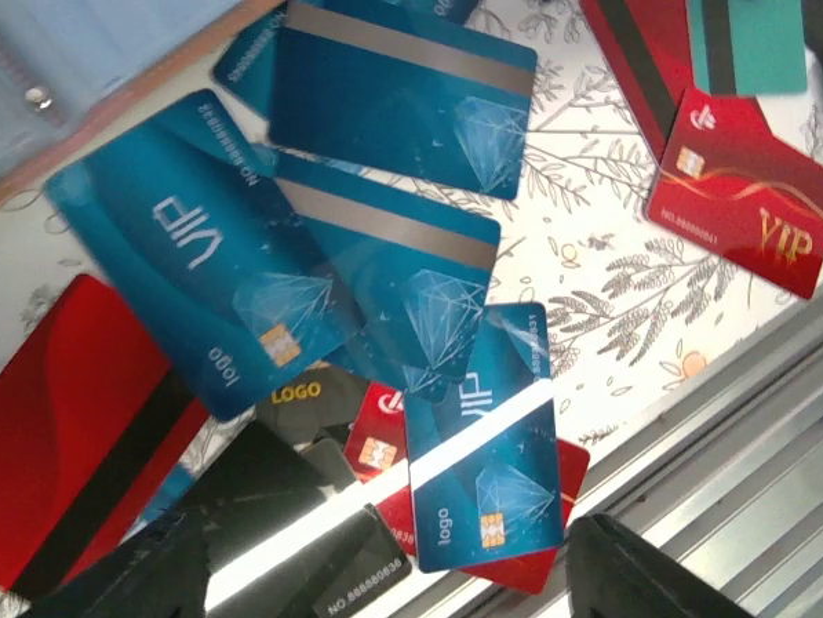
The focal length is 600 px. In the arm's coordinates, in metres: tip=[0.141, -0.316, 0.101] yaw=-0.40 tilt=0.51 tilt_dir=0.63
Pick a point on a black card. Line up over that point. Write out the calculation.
Black card: at (302, 469)
Going straight down, the gripper lands at: (307, 441)
Error right in the picture: about -0.002 m
Error up in the picture: about -0.008 m
Picture right, in the arm's axes = (cos(yaw), sin(yaw)) = (cos(-0.40), sin(-0.40)) = (0.921, -0.389)
Picture up, in the arm's axes = (-sin(yaw), cos(yaw)) = (0.389, 0.921)
Move = error right * picture right + error up * picture up = -0.002 * (0.921, -0.389) + (-0.008) * (0.389, 0.921) = (-0.005, -0.007) m
Target = tip + move = (0.141, -0.316) + (-0.005, -0.007) = (0.136, -0.323) m
Distance to move = sqrt((-0.005)^2 + (-0.007)^2) = 0.009 m
Already lined up (within 0.02 m)? 0.009 < 0.02, so yes
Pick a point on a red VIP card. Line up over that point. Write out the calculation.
Red VIP card: at (743, 207)
Going straight down, the gripper lands at: (307, 441)
Error right in the picture: about 0.169 m
Error up in the picture: about 0.078 m
Picture right, in the arm's axes = (cos(yaw), sin(yaw)) = (cos(-0.40), sin(-0.40)) = (0.921, -0.389)
Picture up, in the arm's axes = (-sin(yaw), cos(yaw)) = (0.389, 0.921)
Move = error right * picture right + error up * picture up = 0.169 * (0.921, -0.389) + 0.078 * (0.389, 0.921) = (0.186, 0.006) m
Target = tip + move = (0.141, -0.316) + (0.186, 0.006) = (0.327, -0.310) m
Distance to move = sqrt(0.186^2 + 0.006^2) = 0.186 m
Already lined up (within 0.02 m)? 0.186 >= 0.02, so no
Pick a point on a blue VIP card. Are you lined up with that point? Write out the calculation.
Blue VIP card: at (192, 262)
Going straight down, the gripper lands at: (307, 441)
Error right in the picture: about -0.033 m
Error up in the picture: about 0.055 m
Picture right, in the arm's axes = (cos(yaw), sin(yaw)) = (cos(-0.40), sin(-0.40)) = (0.921, -0.389)
Picture up, in the arm's axes = (-sin(yaw), cos(yaw)) = (0.389, 0.921)
Move = error right * picture right + error up * picture up = -0.033 * (0.921, -0.389) + 0.055 * (0.389, 0.921) = (-0.009, 0.063) m
Target = tip + move = (0.141, -0.316) + (-0.009, 0.063) = (0.132, -0.253) m
Distance to move = sqrt((-0.009)^2 + 0.063^2) = 0.064 m
Lined up (within 0.02 m)? 0.064 >= 0.02, so no
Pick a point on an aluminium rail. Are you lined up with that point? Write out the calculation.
Aluminium rail: at (757, 414)
Going straight down, the gripper lands at: (307, 441)
Error right in the picture: about 0.177 m
Error up in the picture: about -0.002 m
Picture right, in the arm's axes = (cos(yaw), sin(yaw)) = (cos(-0.40), sin(-0.40)) = (0.921, -0.389)
Picture up, in the arm's axes = (-sin(yaw), cos(yaw)) = (0.389, 0.921)
Move = error right * picture right + error up * picture up = 0.177 * (0.921, -0.389) + (-0.002) * (0.389, 0.921) = (0.162, -0.071) m
Target = tip + move = (0.141, -0.316) + (0.162, -0.071) = (0.303, -0.387) m
Distance to move = sqrt(0.162^2 + (-0.071)^2) = 0.177 m
Lined up (within 0.02 m)? 0.177 >= 0.02, so no
